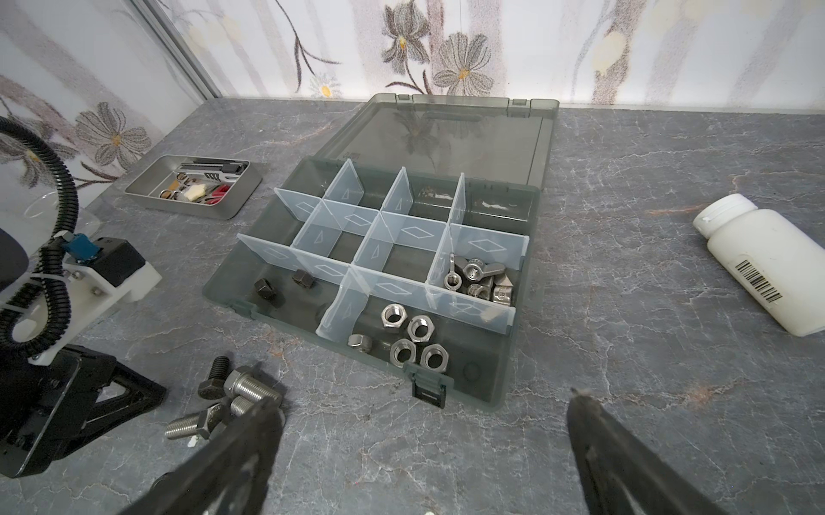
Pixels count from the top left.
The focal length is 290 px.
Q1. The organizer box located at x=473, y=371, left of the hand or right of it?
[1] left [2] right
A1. 2

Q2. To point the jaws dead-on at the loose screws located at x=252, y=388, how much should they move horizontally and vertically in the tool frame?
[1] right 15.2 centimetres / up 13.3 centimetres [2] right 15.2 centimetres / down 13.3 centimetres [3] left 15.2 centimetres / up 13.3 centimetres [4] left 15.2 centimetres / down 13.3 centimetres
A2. 4

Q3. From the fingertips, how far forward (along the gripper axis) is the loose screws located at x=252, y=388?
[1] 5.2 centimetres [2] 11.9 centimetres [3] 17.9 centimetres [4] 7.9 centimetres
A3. 2

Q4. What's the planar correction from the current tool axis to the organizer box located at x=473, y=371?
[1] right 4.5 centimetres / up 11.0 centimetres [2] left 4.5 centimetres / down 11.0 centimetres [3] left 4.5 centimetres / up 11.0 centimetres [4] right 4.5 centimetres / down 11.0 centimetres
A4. 4

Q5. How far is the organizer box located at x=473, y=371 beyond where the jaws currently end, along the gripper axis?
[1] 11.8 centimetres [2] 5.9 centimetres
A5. 1

